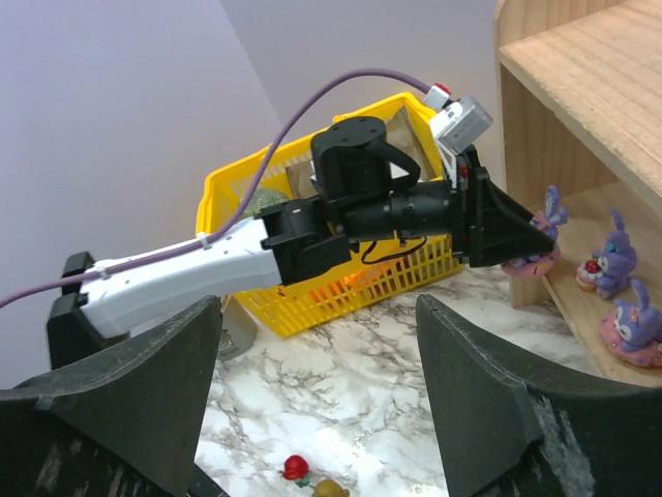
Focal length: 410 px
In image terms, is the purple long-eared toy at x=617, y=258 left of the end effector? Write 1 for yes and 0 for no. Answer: 0
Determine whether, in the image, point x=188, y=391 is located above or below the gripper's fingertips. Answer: In the image, point x=188, y=391 is below the gripper's fingertips.
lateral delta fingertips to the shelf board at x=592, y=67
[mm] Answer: Probably 211 mm to the right.
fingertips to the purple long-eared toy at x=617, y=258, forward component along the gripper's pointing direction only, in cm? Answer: 15.4 cm more.
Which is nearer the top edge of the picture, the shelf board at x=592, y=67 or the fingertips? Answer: The shelf board at x=592, y=67 is nearer the top of the picture than the fingertips.
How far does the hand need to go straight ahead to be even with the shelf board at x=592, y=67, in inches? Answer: 9.0 in more.
